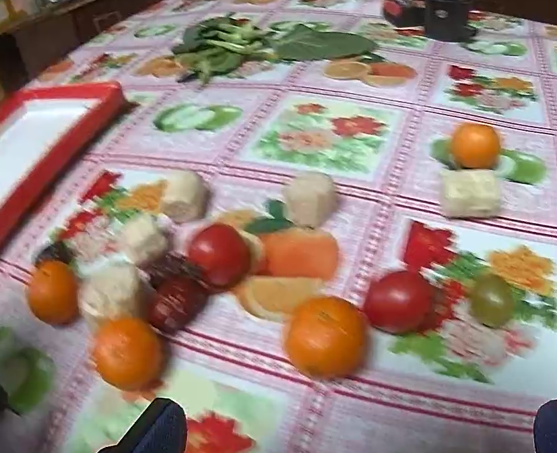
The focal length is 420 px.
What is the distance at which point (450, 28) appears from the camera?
1.387 ft

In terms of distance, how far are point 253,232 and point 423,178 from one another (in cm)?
11.4

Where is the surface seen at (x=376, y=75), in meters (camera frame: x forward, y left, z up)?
(0.372, -0.087, 0.147)

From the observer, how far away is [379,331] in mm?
186

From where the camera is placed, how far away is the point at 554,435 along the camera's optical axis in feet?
0.260

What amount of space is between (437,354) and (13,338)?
0.248 m

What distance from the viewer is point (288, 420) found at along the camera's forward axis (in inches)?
6.42

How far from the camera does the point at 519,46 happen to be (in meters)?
0.406

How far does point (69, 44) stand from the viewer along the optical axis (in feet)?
4.523

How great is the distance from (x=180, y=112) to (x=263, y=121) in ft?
0.286

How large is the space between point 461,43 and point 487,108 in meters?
0.168

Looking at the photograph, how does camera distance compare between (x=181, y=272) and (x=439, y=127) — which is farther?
(x=439, y=127)

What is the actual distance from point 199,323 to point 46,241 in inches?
6.03

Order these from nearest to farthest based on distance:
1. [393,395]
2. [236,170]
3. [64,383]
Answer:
[393,395], [64,383], [236,170]

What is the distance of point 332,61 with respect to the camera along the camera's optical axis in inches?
15.78

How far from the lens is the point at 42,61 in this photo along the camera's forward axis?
1.469 m

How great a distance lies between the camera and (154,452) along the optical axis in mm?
87

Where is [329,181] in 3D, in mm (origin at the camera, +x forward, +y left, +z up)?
(233, -28, 25)

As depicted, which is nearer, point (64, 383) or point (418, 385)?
point (418, 385)

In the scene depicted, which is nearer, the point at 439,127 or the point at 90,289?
the point at 90,289

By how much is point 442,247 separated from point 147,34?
57.0 centimetres

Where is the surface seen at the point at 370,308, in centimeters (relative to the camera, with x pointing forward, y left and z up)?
(18.0, -4.1, -3.7)

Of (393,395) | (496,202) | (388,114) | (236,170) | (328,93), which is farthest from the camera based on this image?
(328,93)
